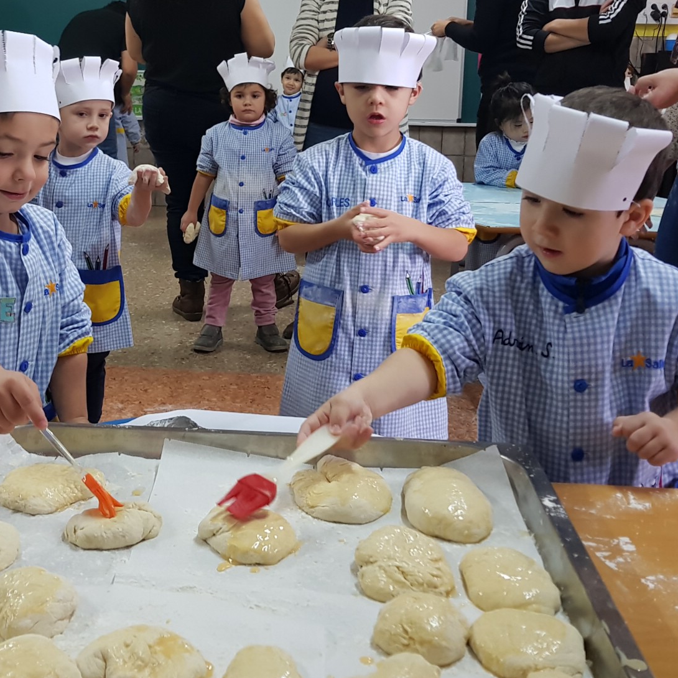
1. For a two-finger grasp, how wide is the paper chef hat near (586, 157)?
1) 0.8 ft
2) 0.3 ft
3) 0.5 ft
3) 0.5 ft
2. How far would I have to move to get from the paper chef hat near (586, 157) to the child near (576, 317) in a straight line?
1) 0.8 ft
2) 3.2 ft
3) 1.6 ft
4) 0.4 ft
1) 0.8 ft
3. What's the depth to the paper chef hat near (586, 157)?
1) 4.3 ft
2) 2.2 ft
1) 4.3 ft
